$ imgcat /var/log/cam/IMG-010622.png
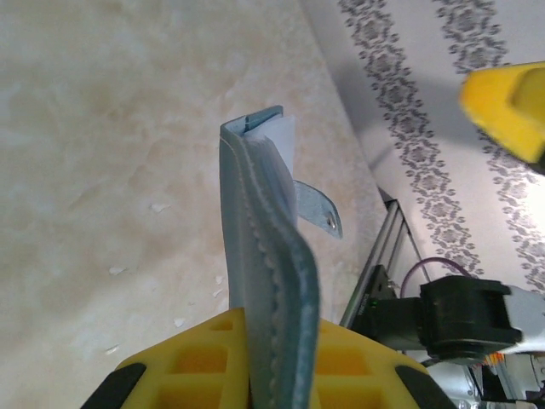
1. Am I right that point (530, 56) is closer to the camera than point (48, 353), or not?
No
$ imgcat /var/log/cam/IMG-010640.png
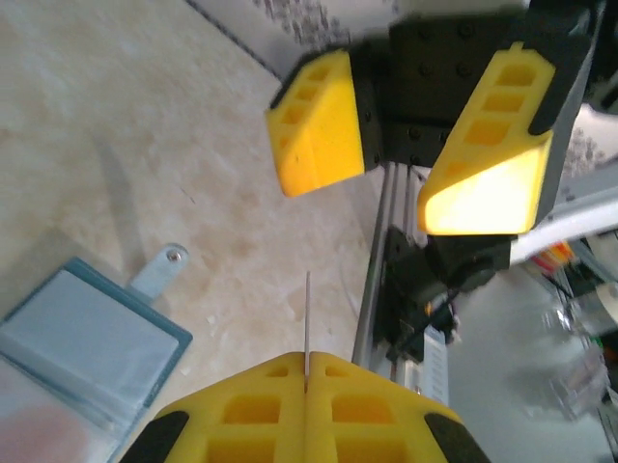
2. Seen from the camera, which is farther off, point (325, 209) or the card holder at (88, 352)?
Point (325, 209)
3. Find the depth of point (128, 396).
239 mm
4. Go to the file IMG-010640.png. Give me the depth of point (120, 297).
270 mm
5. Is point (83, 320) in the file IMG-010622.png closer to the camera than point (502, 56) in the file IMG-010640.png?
No
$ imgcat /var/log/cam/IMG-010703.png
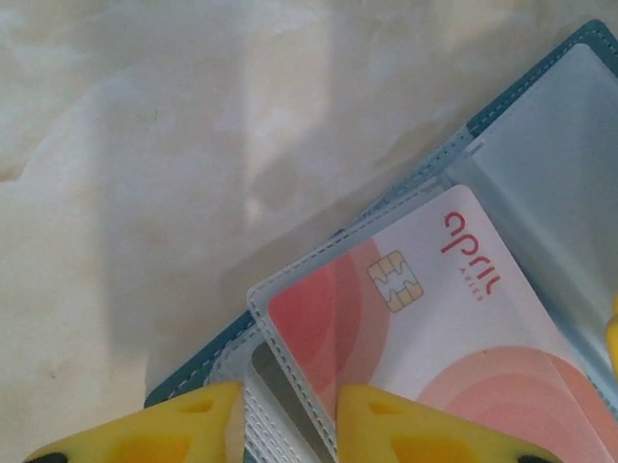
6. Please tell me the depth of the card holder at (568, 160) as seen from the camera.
127 mm
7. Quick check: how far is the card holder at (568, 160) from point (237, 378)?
100 mm
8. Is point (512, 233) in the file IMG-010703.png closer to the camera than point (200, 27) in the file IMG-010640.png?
Yes
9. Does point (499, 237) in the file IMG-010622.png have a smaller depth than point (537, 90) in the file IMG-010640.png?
No
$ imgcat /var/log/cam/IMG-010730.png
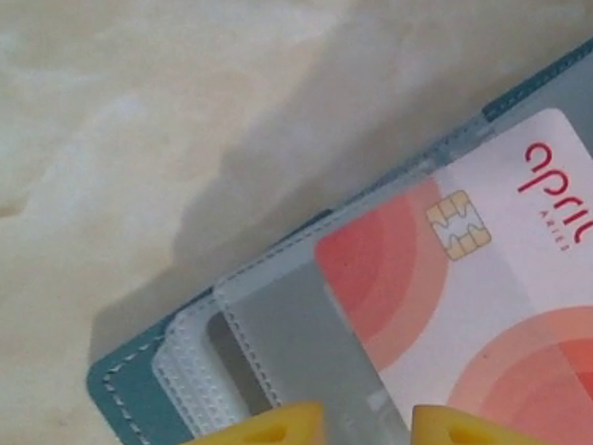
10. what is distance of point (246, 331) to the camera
119 mm
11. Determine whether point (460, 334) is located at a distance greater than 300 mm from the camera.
No
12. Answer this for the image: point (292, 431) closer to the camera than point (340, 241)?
Yes
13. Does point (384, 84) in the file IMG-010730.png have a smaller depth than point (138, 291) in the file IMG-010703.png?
No
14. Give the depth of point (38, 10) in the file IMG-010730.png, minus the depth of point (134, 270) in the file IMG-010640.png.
-162 mm
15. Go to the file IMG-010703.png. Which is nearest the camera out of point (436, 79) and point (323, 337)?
Point (323, 337)
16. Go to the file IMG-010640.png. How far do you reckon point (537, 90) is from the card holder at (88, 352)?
268 mm
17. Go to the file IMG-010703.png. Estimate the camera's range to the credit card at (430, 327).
102 mm
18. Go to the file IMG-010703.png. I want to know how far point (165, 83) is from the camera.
107 mm
